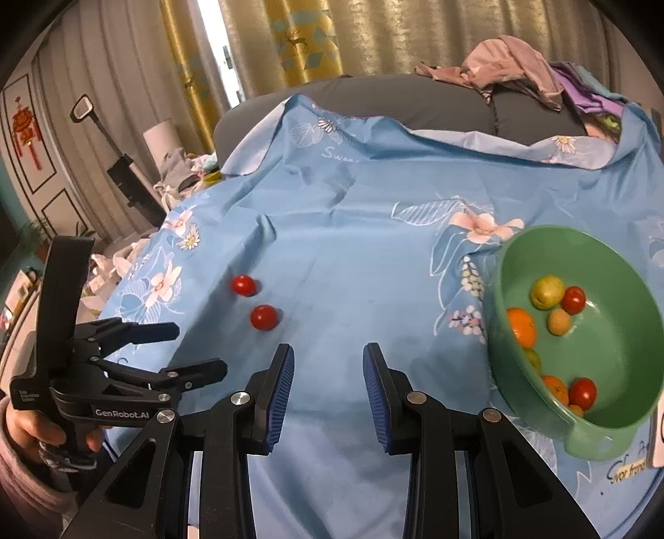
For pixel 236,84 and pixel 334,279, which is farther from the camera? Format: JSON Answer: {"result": "pixel 236,84"}
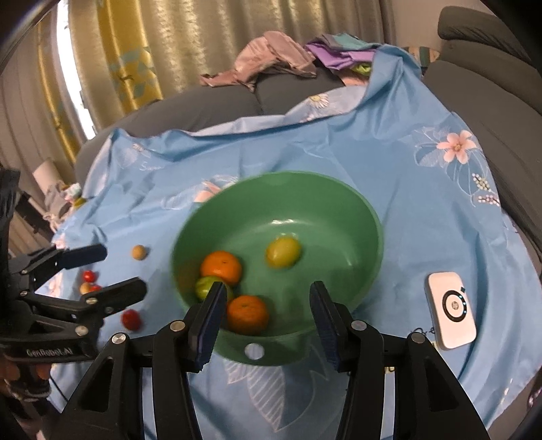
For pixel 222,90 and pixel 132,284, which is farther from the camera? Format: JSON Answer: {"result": "pixel 222,90"}
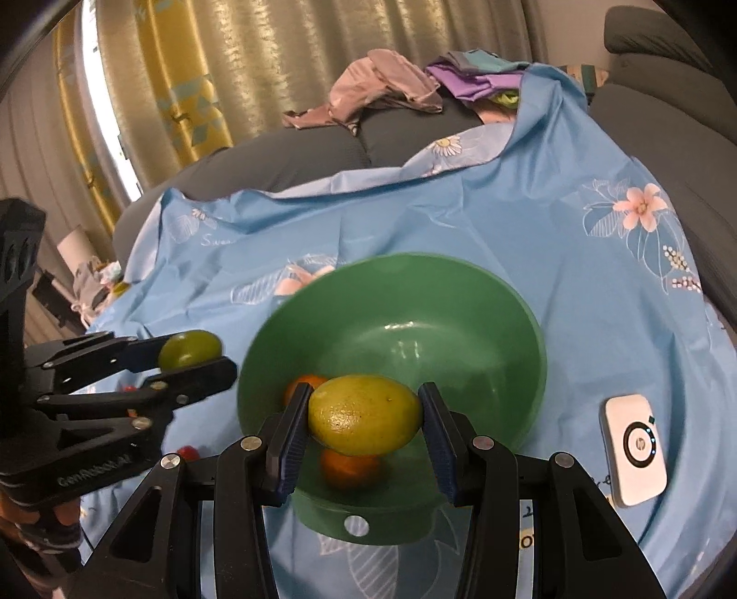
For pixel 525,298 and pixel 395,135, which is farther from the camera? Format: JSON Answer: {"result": "pixel 395,135"}
